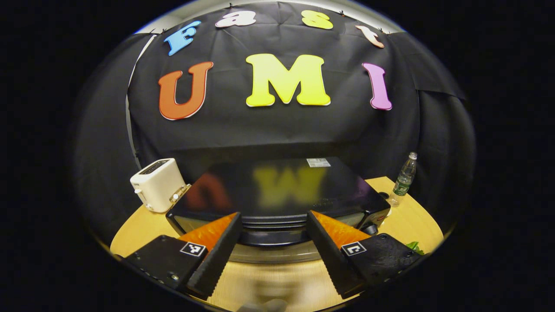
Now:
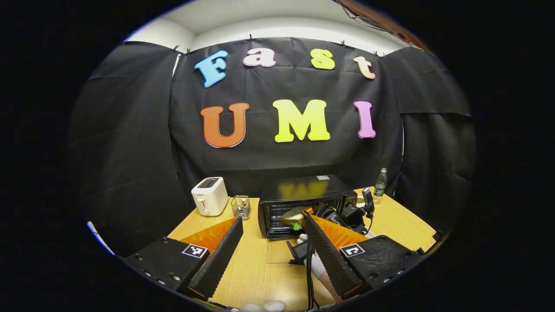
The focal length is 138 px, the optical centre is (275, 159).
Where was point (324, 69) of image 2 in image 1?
[320, 28]
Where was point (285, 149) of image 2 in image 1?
[262, 117]
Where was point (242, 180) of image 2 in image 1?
[203, 163]
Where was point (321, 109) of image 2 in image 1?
[317, 66]
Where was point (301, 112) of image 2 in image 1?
[288, 68]
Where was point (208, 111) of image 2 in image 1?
[166, 79]
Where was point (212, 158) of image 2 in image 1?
[167, 135]
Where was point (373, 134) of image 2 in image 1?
[388, 106]
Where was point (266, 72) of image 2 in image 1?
[242, 30]
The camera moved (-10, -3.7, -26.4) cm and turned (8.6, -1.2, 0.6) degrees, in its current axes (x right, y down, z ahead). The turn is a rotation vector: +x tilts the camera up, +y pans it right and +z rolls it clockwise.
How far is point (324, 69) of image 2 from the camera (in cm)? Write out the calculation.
Same point in image 1: (320, 28)
Lens distortion: too large to triangulate
Estimated depth ≈ 72.8 cm
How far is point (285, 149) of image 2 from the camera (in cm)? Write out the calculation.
Same point in image 1: (262, 117)
Lens distortion: too large to triangulate
Estimated depth ≈ 77.2 cm
